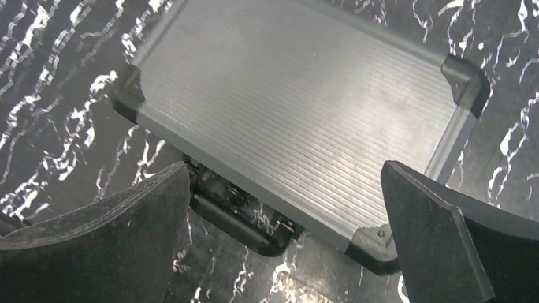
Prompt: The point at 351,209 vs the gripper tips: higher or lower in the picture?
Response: Lower.

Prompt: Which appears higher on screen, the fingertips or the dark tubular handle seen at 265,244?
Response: The fingertips.

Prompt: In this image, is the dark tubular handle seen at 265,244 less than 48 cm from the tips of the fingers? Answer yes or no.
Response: Yes.

